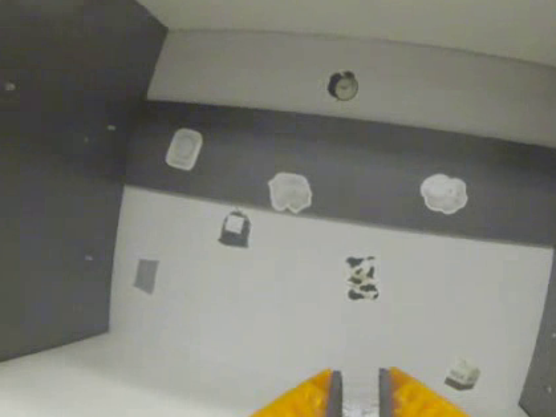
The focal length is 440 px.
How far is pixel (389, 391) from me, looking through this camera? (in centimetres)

About 12.6 centimetres

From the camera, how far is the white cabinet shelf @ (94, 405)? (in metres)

About 0.300 metres

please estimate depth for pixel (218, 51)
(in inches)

About 19.0 inches

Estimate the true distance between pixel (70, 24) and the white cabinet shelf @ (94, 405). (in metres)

About 0.380 metres

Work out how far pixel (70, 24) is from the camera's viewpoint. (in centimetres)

About 33.3 centimetres

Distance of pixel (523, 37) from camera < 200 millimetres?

No

